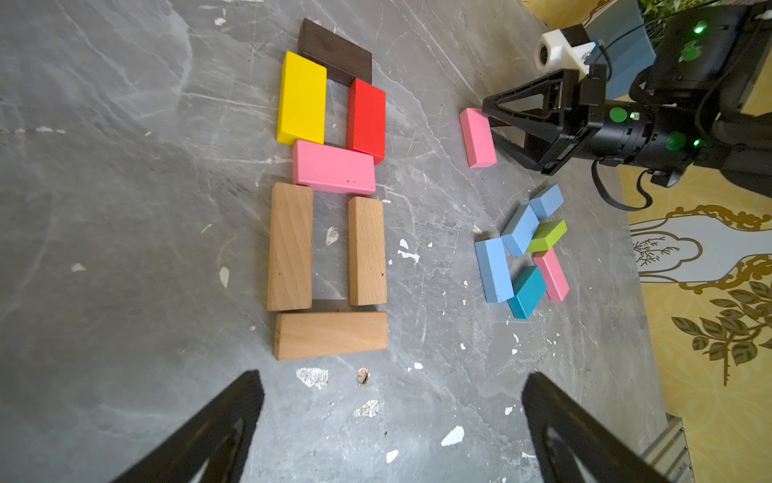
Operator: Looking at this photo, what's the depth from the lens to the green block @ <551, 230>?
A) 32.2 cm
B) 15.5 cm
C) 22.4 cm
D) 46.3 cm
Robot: A
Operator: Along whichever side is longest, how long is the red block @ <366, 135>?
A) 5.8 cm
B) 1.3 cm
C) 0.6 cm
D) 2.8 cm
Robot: A
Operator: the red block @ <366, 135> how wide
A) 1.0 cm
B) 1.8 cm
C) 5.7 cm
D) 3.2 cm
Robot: D
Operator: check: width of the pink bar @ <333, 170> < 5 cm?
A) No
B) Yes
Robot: B
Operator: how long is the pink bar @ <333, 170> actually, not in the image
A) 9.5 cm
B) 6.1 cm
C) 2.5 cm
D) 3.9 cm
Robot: B
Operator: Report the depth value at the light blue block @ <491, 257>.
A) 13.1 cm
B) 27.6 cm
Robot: B
